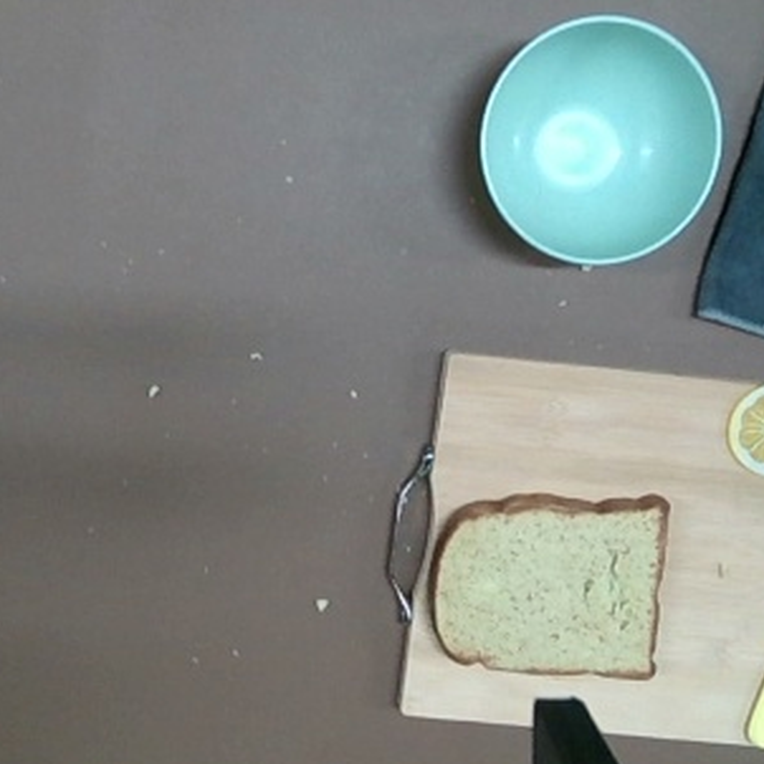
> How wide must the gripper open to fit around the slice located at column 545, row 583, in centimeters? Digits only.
14.0
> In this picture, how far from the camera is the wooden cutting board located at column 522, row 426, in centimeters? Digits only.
59.2
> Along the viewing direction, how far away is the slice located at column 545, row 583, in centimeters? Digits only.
58.8
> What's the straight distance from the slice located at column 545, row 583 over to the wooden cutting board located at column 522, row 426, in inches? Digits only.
3.7
